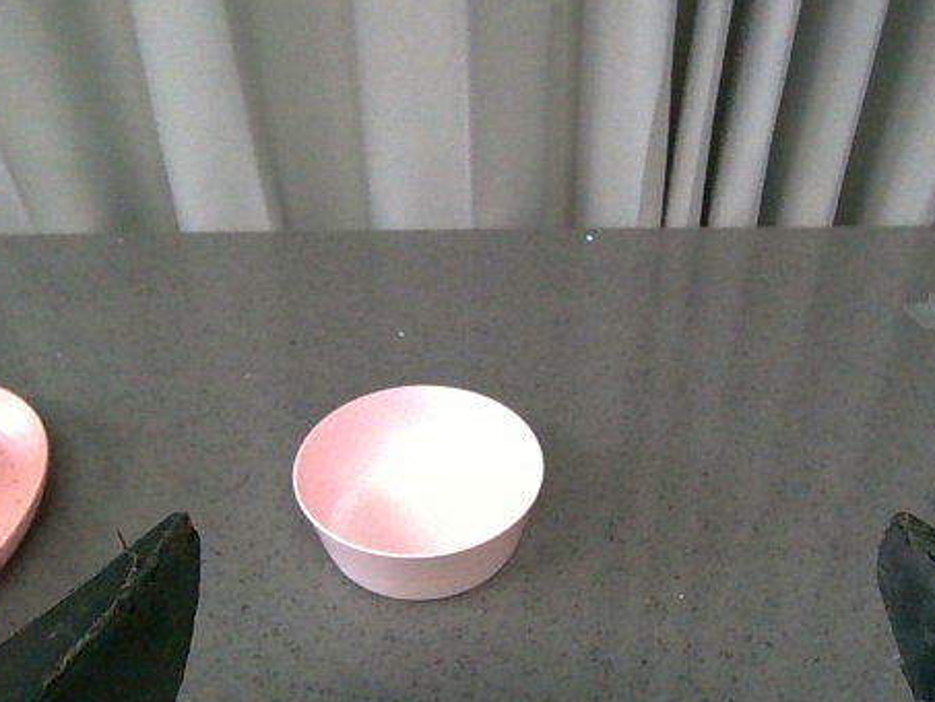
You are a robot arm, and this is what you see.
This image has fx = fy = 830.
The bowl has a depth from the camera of 45.9cm.
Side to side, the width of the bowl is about 11.8cm.
